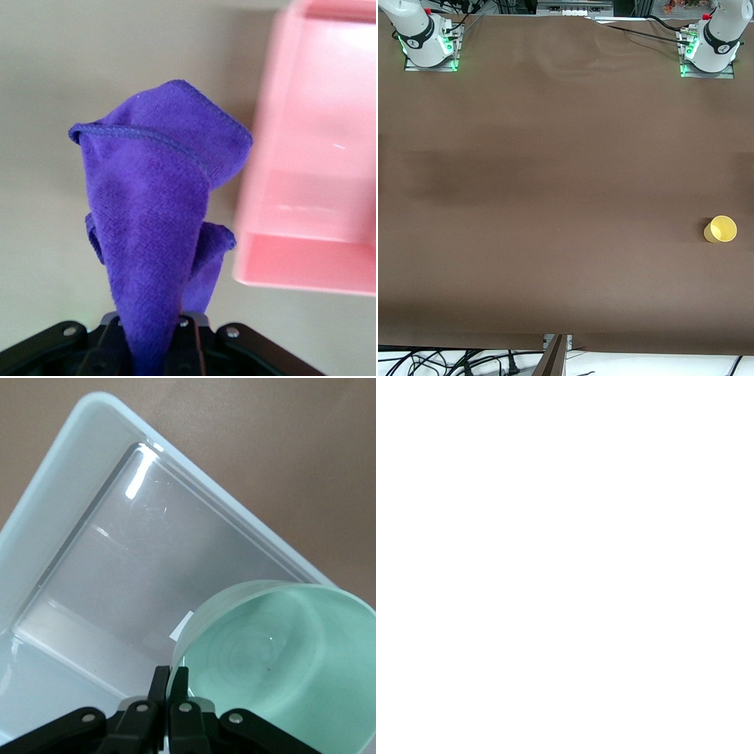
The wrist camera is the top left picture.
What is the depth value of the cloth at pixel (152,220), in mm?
Estimated at 116 millimetres.
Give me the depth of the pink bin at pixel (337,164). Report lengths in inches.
The pink bin at pixel (337,164) sits about 16.4 inches away.
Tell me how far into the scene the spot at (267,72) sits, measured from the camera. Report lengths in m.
About 0.362 metres.
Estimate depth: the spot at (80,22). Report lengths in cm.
34.1 centimetres, roughly.
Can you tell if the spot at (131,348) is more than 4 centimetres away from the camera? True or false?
True.
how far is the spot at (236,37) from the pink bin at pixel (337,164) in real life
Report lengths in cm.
Close to 21.6 centimetres.
